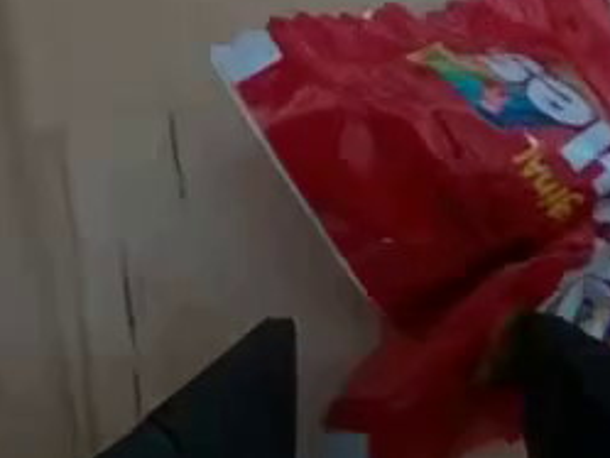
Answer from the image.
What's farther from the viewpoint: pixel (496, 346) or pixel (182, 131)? Pixel (182, 131)
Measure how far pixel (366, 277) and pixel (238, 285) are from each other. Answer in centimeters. 2.4 centimetres
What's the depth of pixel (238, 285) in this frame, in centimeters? 11.8 centimetres
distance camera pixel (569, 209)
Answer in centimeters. 10.2 centimetres
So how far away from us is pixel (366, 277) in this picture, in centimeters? 10.2 centimetres
